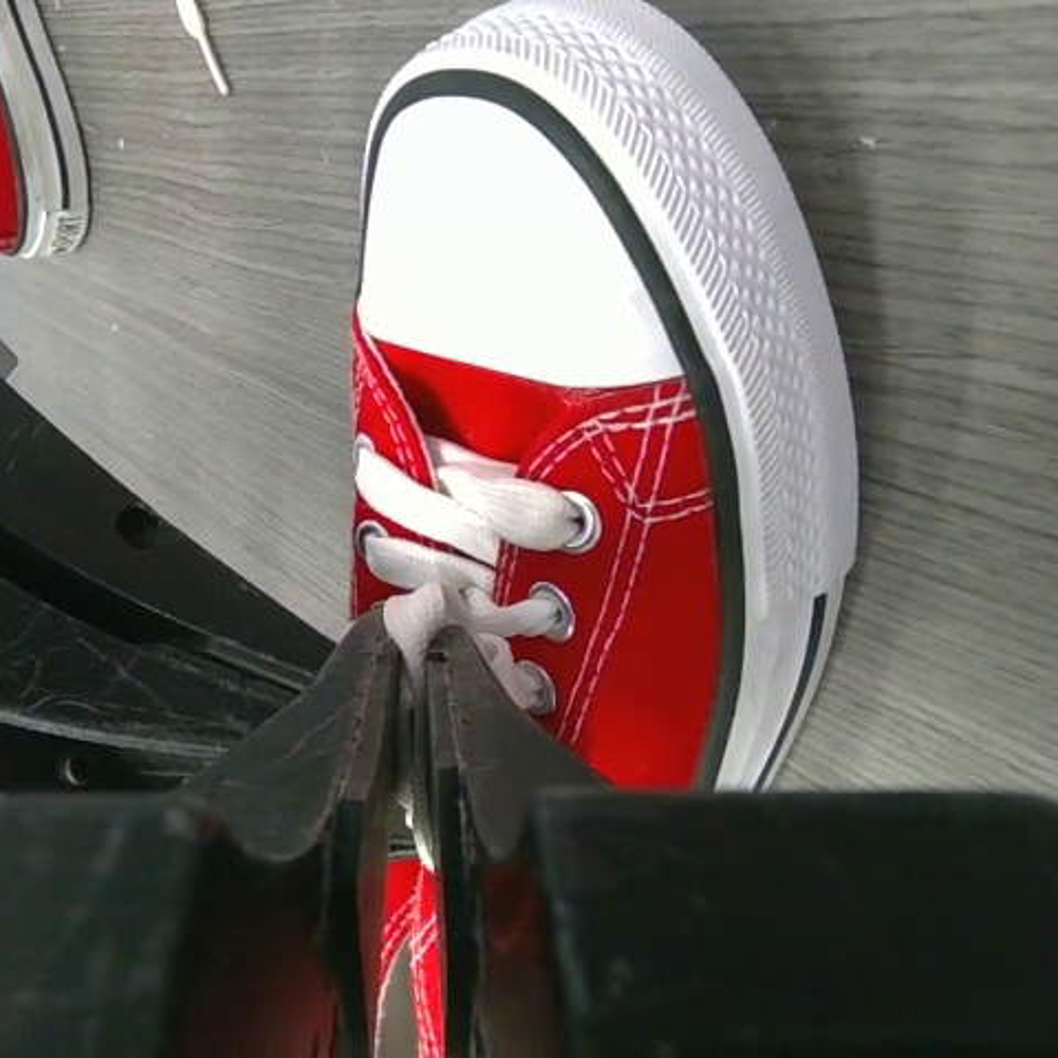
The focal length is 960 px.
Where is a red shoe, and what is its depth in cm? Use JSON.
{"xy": [607, 457], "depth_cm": 13.5}
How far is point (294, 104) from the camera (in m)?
0.242
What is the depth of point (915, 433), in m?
0.140
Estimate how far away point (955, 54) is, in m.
0.123
